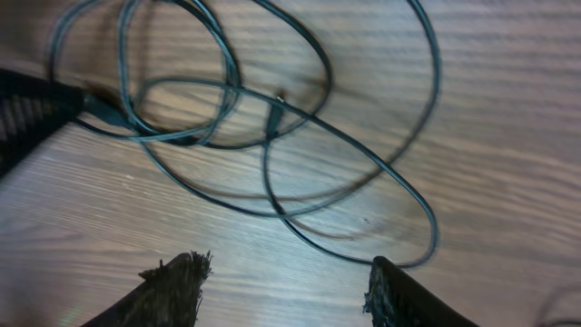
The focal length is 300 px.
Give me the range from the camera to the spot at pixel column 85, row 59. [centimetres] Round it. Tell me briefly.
Maybe 22 cm.
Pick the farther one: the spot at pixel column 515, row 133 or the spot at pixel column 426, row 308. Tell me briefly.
Farther: the spot at pixel column 515, row 133
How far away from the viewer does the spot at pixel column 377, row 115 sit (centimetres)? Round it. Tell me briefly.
Approximately 20 cm.
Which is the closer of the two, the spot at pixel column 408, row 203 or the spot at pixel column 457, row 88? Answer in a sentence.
The spot at pixel column 457, row 88 is the nearer one.
